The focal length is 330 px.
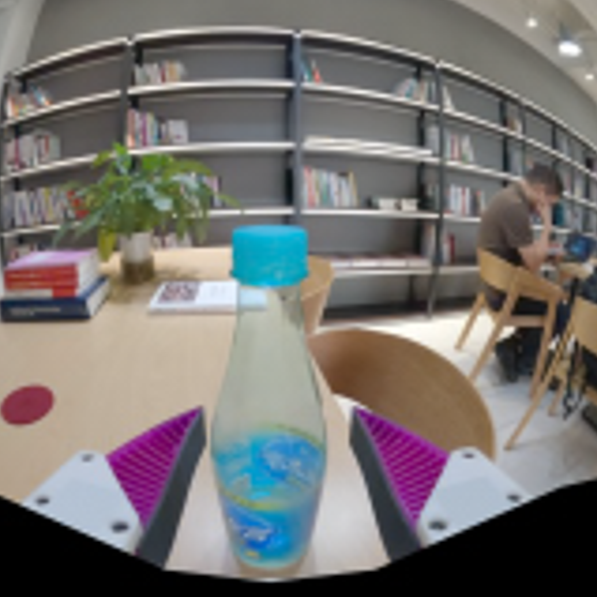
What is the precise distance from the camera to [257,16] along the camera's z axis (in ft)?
5.634

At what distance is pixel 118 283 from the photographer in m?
0.783

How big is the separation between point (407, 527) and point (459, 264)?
107.99 inches

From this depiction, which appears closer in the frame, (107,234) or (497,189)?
(107,234)

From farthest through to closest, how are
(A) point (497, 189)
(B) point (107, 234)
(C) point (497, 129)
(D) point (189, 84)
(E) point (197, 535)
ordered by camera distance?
(A) point (497, 189) → (C) point (497, 129) → (D) point (189, 84) → (B) point (107, 234) → (E) point (197, 535)

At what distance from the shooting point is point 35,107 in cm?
139.6

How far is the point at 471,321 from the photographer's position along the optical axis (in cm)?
190.8

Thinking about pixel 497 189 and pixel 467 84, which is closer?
pixel 467 84

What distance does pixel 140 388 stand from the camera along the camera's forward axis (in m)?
0.381

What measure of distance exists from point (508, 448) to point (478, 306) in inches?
37.95

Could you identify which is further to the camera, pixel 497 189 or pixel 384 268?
pixel 497 189

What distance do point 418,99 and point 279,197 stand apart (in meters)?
1.314

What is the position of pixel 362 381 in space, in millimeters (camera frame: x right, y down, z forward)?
(128, 164, 632)

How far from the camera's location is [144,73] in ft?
5.170

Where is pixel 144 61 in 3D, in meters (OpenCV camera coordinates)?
(-1.048, -1.662, 1.658)

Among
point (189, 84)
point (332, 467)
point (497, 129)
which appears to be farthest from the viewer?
point (497, 129)

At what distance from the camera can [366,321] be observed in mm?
2430

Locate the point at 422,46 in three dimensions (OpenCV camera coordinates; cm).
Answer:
(112.5, -211.5, 201.6)

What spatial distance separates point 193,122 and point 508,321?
7.356 ft

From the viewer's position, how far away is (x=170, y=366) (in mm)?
439

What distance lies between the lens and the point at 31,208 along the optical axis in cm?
165.7

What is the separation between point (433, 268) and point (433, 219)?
408mm

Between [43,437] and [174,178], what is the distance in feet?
2.152
